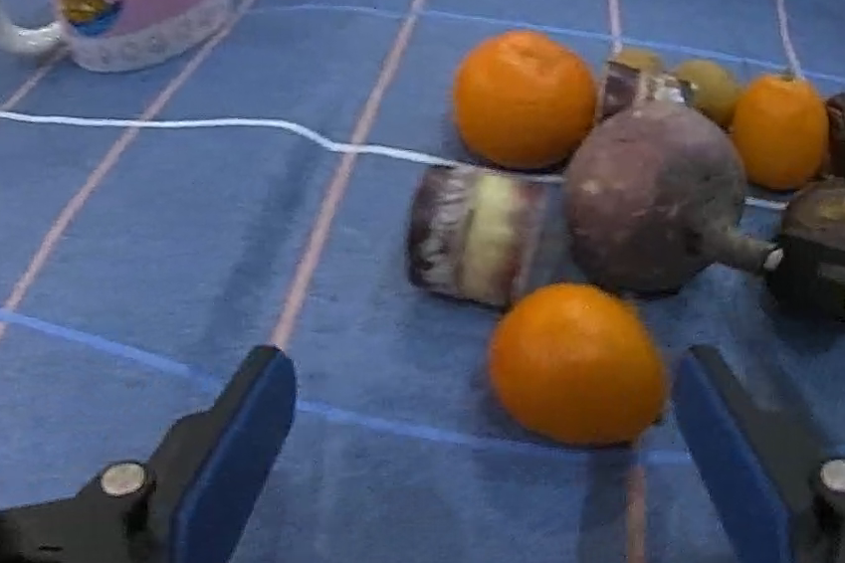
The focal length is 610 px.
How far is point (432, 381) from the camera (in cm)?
14.2
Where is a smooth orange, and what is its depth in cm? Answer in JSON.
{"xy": [575, 361], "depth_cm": 11.8}
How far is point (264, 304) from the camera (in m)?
0.153
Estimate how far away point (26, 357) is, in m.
0.129
